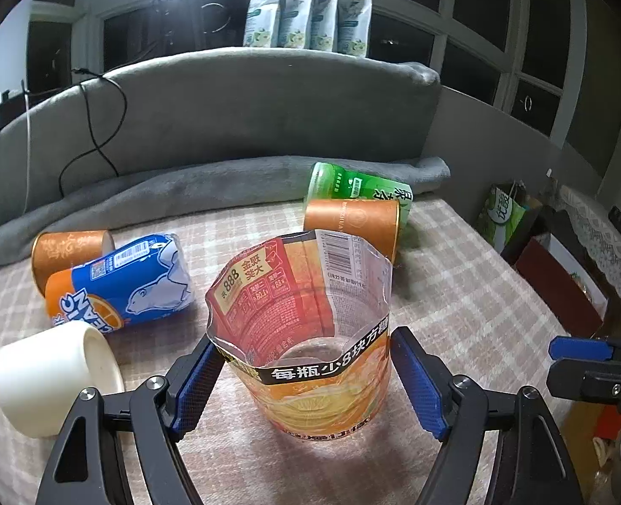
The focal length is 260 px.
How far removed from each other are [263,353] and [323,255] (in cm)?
6.7

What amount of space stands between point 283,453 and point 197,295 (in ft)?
0.479

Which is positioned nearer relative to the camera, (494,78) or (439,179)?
(439,179)

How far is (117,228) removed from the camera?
0.260m

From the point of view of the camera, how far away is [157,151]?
267 mm

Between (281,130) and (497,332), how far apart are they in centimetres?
34.3

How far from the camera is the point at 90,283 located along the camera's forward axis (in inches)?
5.22

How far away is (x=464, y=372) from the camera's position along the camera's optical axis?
0.550 ft

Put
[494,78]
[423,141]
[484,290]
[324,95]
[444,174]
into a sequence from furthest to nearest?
[494,78] → [423,141] → [444,174] → [324,95] → [484,290]

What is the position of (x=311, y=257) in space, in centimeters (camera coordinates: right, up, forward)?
(0.1, -0.3, 13.1)

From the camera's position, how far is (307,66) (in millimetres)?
262

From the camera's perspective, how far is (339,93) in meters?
0.299

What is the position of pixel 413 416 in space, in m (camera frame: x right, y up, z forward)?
(0.072, -0.112, 0.143)

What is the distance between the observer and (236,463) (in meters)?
0.113

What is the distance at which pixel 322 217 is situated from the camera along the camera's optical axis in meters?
0.224

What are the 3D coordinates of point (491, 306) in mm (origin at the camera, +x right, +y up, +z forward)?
(192, -56, 222)

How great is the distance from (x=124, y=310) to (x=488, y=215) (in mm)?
724

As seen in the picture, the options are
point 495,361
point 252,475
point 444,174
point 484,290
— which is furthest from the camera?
point 444,174

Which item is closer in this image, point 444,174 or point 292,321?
point 292,321

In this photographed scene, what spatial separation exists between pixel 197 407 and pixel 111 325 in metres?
0.129

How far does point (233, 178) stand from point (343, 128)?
0.553 feet

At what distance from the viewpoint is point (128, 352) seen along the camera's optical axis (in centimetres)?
15.7

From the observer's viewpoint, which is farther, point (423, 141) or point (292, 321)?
point (423, 141)
